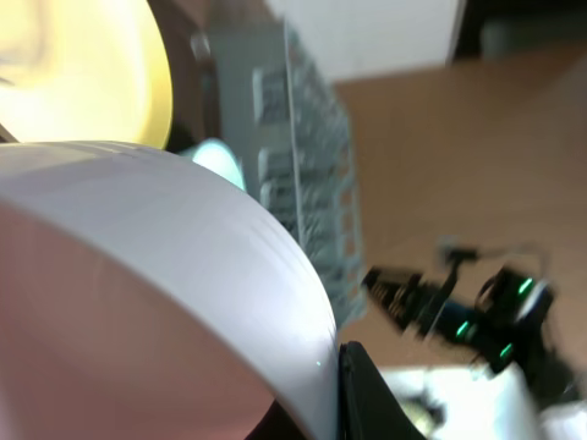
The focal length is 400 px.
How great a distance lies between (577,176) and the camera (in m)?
0.962

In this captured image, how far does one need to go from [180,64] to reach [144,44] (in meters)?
0.080

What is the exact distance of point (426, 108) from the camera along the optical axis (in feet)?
3.477

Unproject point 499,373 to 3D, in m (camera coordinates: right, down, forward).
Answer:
(0.258, 0.193, 0.472)

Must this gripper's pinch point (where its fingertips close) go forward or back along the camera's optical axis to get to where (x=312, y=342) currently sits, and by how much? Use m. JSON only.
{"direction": "back", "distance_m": 0.017}

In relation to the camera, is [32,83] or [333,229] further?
[333,229]

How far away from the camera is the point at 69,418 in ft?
0.416

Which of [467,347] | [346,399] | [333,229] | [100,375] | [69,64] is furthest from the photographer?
[333,229]

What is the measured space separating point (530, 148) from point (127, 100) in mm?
1007

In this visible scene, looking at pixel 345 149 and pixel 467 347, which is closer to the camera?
pixel 467 347

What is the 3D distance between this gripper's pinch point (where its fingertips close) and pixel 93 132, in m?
0.274

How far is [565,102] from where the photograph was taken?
97.4 centimetres

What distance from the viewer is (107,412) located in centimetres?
13.0

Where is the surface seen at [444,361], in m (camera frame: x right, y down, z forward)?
(0.422, 0.394, 1.069)

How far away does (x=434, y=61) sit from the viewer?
41.71 inches

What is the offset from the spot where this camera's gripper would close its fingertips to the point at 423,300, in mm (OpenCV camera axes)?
(149, 62, 370)

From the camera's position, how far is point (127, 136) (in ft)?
1.091

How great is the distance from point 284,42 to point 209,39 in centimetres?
9.2

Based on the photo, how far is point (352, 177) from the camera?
3.021ft

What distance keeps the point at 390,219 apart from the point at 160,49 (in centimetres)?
82.3

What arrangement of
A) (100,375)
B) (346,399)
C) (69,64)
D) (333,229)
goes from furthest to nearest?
(333,229)
(69,64)
(100,375)
(346,399)

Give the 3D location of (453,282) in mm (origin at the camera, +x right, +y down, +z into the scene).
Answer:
(202, 80, 484)

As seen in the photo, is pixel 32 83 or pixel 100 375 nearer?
pixel 100 375

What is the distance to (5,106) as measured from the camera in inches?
9.35

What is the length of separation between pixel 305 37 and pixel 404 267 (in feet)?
2.065

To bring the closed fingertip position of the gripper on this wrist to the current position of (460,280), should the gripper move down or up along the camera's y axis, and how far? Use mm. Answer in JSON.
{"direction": "down", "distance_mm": 42}

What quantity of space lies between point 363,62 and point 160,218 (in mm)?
1089
